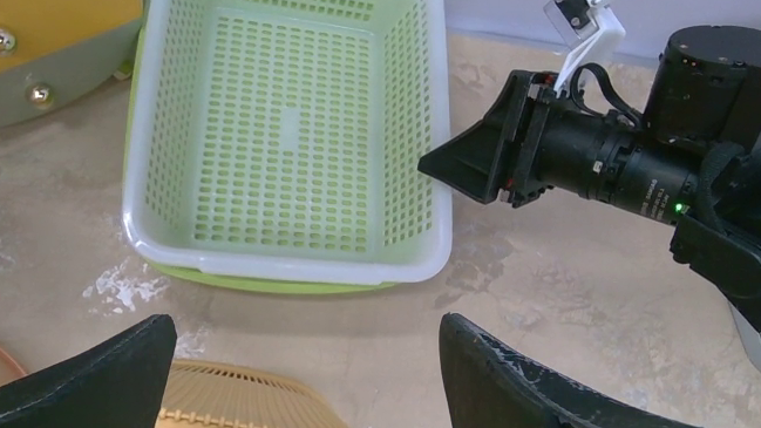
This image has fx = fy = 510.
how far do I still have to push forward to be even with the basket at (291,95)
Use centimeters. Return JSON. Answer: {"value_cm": 40.6}
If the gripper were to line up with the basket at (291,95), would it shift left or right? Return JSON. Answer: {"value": "left"}
